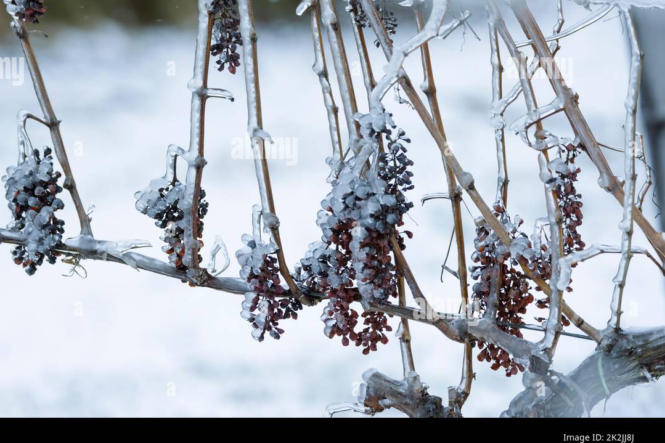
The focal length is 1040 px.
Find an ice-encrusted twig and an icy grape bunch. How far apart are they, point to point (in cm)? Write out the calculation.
Ice-encrusted twig: at (628, 173), depth ≈ 94.1 cm
Icy grape bunch: at (363, 235), depth ≈ 95.3 cm
Offset in the image plane ≈ 24.4 cm
Depth offset = 95.3 − 94.1 = 1.2 cm
Straight-line distance = √(offset in the image plane² + depth offset²) = √(24.4² + 1.2²) = 24.4 cm
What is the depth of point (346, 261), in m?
0.993
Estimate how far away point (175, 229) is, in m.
1.070
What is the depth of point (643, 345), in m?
1.008
